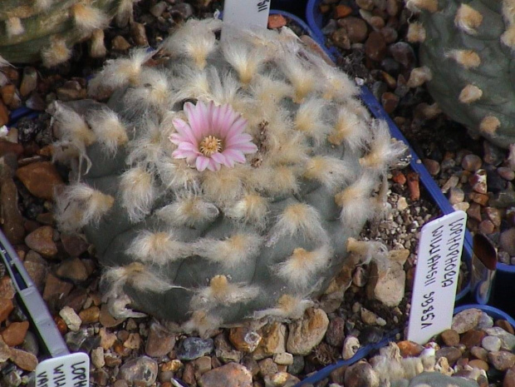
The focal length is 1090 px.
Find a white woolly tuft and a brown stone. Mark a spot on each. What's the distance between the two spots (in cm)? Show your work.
White woolly tuft: at (134, 280), depth ≈ 31.1 cm
Brown stone: at (40, 179), depth ≈ 36.9 cm
Offset across the image ≈ 4.8 cm
Depth offset = 36.9 - 31.1 = 5.8 cm
Total distance = √(offset across the image² + depth offset²) = √(4.8² + 5.8²) = 7.5 cm
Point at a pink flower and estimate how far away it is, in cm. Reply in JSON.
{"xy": [211, 136], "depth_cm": 30.5}
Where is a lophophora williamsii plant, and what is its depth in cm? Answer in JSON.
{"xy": [223, 176], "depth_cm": 29.8}
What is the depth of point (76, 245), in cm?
36.1
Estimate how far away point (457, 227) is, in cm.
33.3
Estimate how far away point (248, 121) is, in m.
0.307
